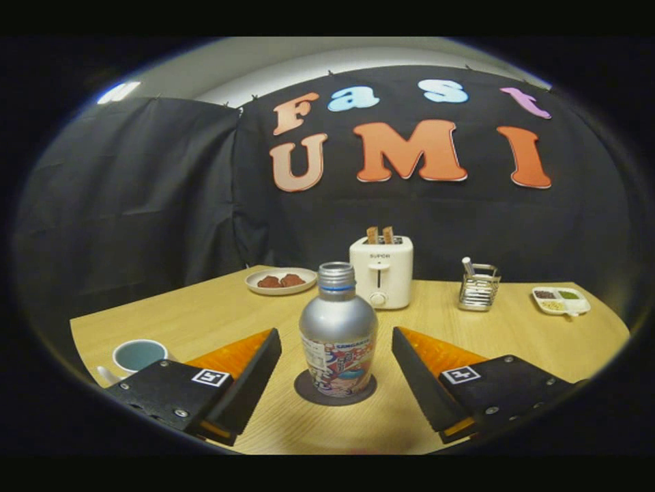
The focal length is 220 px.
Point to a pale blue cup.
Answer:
[136,354]

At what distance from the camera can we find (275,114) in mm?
981

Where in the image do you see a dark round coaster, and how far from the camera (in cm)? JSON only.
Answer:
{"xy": [331, 400], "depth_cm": 19.9}

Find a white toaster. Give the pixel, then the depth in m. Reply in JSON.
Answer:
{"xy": [381, 271], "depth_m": 0.456}

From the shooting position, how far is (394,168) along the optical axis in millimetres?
771

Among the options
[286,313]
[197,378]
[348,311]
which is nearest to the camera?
[197,378]

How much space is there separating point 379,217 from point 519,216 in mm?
551

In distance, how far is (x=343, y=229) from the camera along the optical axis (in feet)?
3.046

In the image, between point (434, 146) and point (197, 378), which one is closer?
point (197, 378)

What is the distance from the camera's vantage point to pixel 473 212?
2.165ft

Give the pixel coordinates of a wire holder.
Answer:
(478,288)

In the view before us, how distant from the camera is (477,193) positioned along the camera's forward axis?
640 millimetres

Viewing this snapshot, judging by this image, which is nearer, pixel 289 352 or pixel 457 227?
pixel 289 352

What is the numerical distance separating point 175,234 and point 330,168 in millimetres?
771

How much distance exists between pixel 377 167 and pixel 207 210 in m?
0.812

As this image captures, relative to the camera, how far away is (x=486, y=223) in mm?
643

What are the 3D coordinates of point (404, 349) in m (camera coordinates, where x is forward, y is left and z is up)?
(0.122, -0.049, -0.075)

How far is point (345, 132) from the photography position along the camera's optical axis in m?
0.829

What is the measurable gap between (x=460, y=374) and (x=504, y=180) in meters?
0.829

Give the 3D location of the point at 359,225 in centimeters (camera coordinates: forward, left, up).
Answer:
(88.9, -12.7, 9.7)

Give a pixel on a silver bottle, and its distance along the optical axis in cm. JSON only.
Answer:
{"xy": [338, 333], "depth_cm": 17.5}

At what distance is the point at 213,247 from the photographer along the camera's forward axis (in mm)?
984

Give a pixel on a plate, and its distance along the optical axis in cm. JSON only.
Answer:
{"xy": [280, 281], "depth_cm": 66.3}
